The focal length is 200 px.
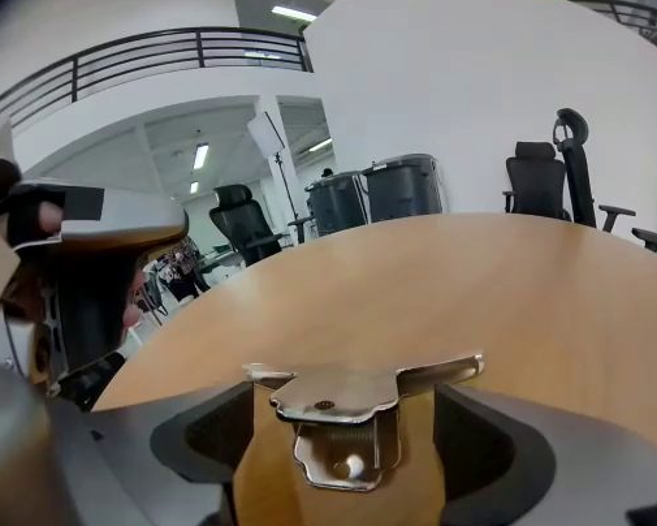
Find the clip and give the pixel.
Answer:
(344, 406)

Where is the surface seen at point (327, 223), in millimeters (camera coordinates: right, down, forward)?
(-19, -480, 2383)

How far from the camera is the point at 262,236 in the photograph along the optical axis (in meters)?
1.634

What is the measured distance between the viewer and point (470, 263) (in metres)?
0.236

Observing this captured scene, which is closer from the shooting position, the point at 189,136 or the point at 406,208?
the point at 406,208

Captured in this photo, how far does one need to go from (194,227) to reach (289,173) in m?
4.260

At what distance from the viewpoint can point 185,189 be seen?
4.779 m

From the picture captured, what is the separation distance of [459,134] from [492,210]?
32.04 inches

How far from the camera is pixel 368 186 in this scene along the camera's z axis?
6.015ft

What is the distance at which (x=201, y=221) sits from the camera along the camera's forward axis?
17.120 feet

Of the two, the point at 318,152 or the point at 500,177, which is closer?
the point at 500,177

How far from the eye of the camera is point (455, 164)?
1709mm

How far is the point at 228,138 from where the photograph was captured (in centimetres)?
347.3

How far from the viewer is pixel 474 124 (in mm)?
1429

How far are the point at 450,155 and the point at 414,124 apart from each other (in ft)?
1.776

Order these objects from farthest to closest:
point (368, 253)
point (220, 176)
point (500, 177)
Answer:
point (220, 176), point (500, 177), point (368, 253)

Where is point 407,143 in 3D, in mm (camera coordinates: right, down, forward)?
(878, -1384, 2016)

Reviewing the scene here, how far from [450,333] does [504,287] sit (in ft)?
0.341
